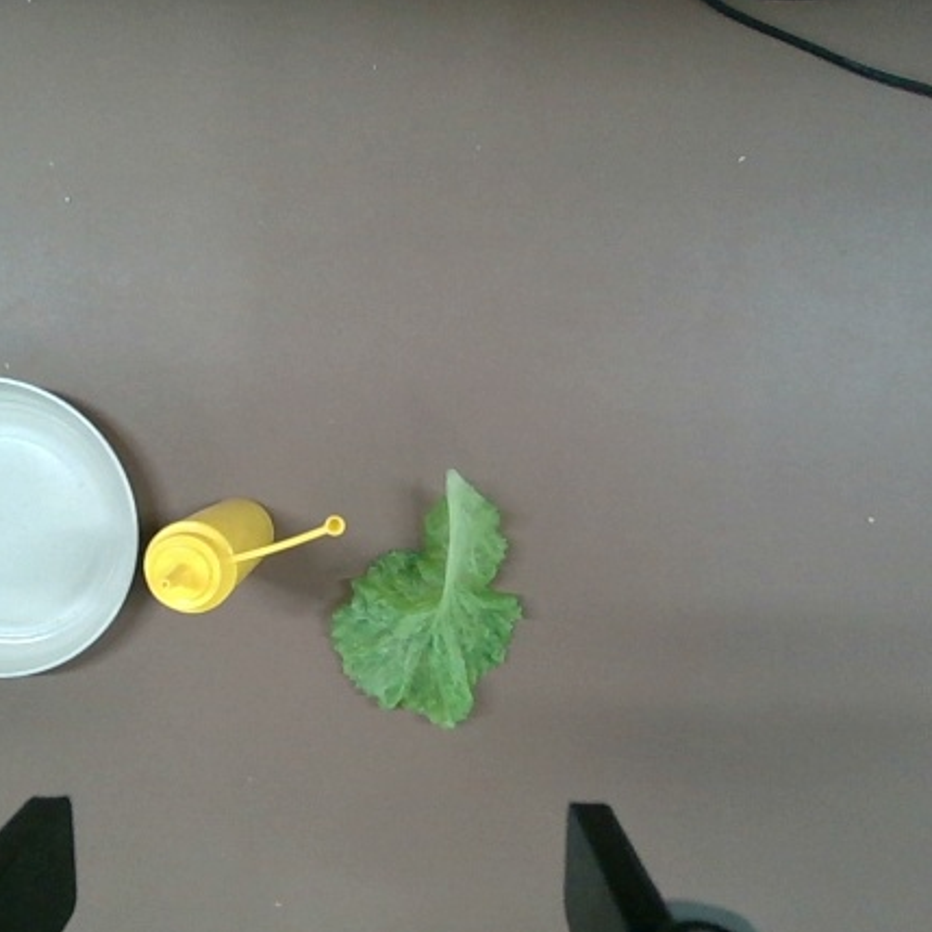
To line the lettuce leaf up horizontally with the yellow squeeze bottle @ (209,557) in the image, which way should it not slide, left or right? Right.
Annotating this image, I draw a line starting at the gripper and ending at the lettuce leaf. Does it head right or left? Right.
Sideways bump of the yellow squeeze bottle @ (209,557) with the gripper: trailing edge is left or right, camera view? Right.
